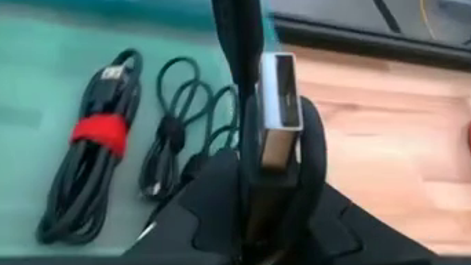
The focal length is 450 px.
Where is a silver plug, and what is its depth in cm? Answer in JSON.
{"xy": [280, 111], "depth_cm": 6.8}
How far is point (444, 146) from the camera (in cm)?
36.7
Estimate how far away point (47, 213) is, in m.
0.210
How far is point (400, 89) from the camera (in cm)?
40.2
